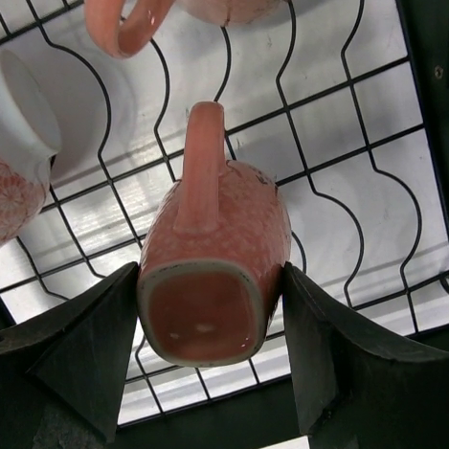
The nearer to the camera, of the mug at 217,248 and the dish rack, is the mug.
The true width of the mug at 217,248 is 0.051 m.
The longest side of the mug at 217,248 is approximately 0.083 m.
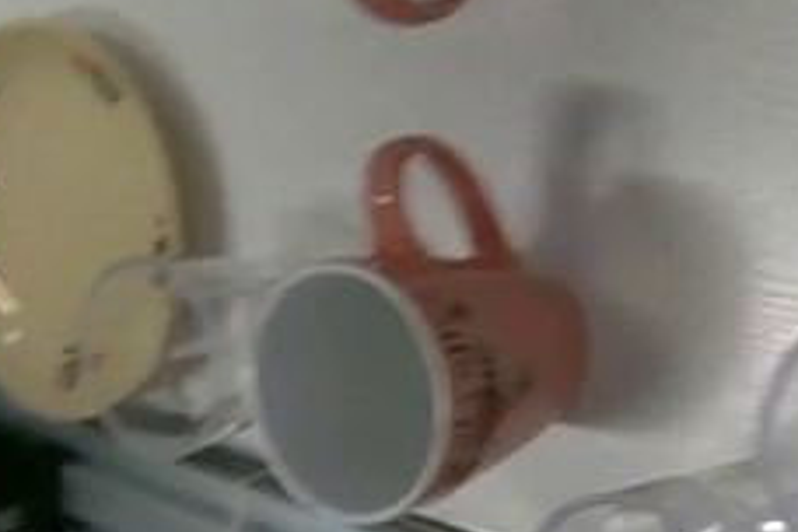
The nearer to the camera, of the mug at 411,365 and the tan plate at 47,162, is the mug.
